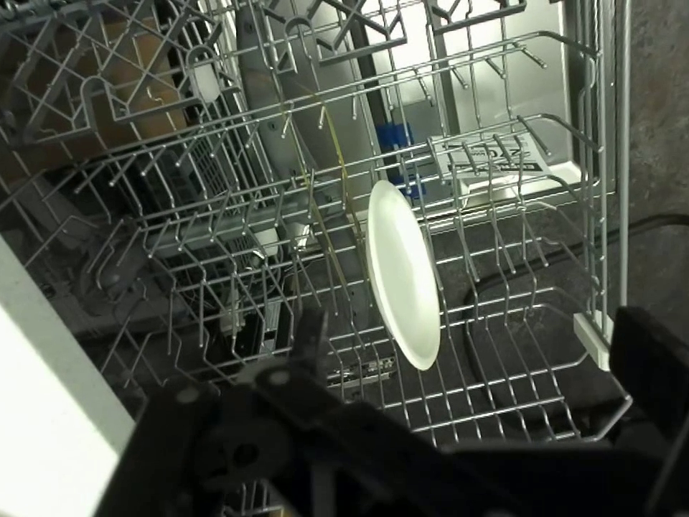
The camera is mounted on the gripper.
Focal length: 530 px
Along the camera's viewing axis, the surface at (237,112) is 53 cm out.
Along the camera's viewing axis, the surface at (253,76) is 50 cm out.
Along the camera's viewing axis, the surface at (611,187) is 45 cm out.
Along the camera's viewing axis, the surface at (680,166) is 118 cm out.
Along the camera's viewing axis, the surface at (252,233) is 57 cm out.
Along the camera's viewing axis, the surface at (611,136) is 42 cm out.
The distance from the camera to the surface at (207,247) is 59 cm.
